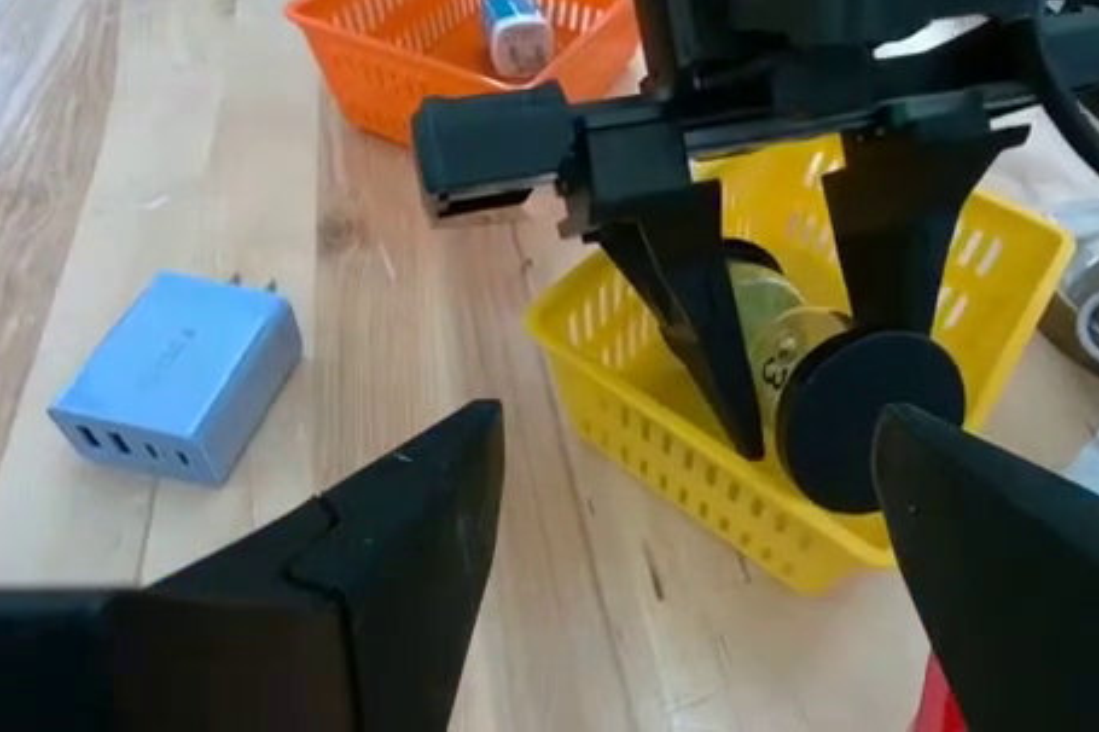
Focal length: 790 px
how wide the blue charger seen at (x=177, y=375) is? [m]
0.051
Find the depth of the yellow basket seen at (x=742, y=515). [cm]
20.8
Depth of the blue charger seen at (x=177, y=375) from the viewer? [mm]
223
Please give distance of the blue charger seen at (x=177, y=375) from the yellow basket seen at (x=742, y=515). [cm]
16.4
